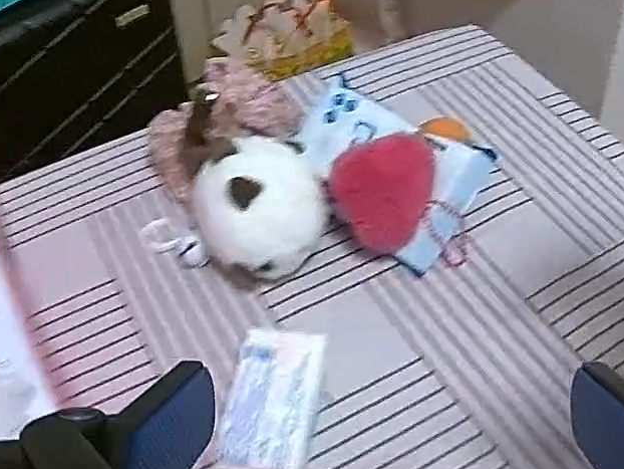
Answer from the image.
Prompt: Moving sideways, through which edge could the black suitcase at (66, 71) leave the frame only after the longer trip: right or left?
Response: Right.

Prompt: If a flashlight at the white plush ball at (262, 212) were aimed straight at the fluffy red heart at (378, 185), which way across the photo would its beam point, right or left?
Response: Right.

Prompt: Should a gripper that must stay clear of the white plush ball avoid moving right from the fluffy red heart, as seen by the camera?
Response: No.

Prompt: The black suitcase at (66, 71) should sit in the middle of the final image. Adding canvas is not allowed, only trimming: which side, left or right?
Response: Right.

